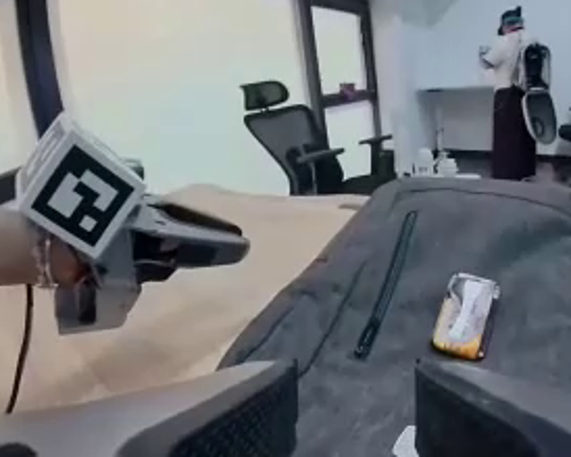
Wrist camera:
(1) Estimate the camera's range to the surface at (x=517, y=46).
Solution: 1.69 metres.
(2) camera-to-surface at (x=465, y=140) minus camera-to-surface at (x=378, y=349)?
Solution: 2.68 metres.
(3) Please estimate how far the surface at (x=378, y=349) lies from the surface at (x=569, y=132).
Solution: 3.18 metres.
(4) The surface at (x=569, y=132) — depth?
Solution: 2.03 metres.
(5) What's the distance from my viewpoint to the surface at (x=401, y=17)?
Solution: 2.37 metres.
